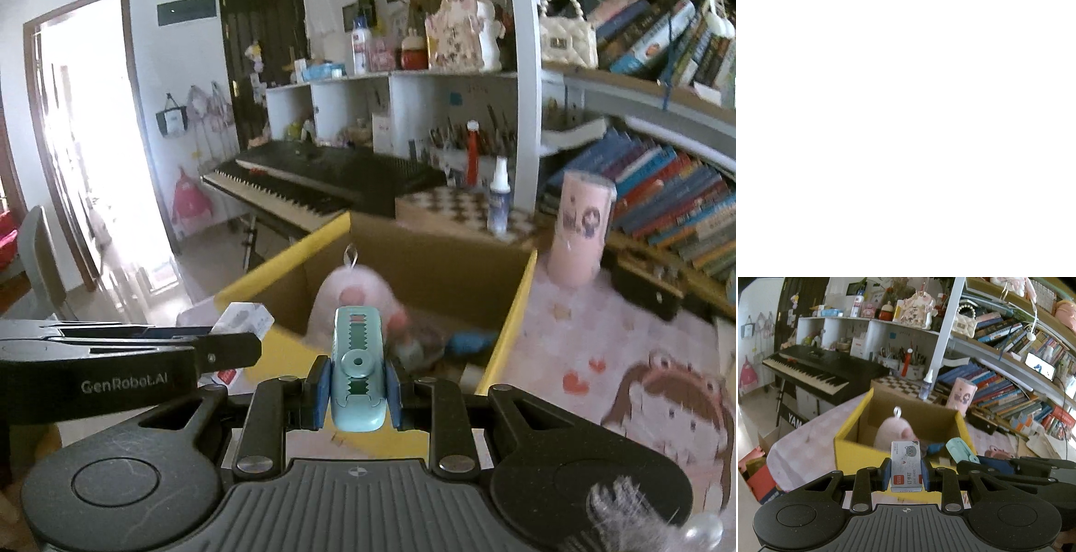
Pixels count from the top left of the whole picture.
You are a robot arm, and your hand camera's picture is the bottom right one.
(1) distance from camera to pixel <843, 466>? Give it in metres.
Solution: ~0.244 metres
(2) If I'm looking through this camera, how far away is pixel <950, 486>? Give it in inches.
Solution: ~3.0 inches
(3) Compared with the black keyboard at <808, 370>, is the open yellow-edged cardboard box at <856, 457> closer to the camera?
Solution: Yep
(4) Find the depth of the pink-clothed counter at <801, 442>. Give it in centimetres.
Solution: ~32.8 centimetres
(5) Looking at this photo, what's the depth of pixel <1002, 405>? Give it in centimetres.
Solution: ~69.1 centimetres
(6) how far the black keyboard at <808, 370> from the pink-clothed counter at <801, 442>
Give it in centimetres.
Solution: ~52.2 centimetres
